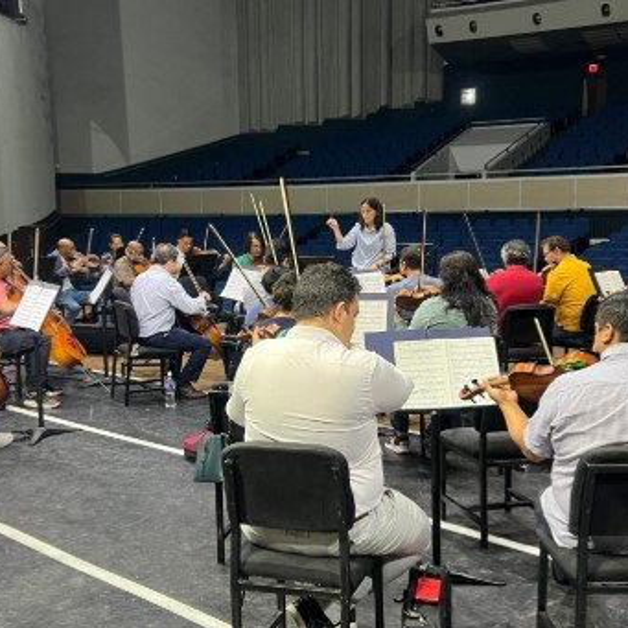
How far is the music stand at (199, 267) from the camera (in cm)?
892.2
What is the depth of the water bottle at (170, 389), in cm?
677.3
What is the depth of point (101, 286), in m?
7.707
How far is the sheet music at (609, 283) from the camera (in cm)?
711.7
